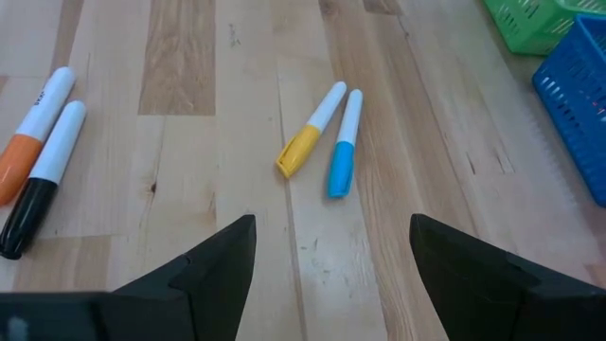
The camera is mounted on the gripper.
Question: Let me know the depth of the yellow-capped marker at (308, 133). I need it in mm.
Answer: 195 mm, roughly.

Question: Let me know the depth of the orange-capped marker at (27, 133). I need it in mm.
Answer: 159 mm, roughly.

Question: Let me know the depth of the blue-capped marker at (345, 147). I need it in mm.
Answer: 196 mm, roughly.

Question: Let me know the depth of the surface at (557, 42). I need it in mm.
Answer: 274 mm, roughly.

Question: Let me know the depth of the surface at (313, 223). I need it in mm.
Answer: 182 mm, roughly.

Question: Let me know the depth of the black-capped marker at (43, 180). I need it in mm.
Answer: 151 mm, roughly.

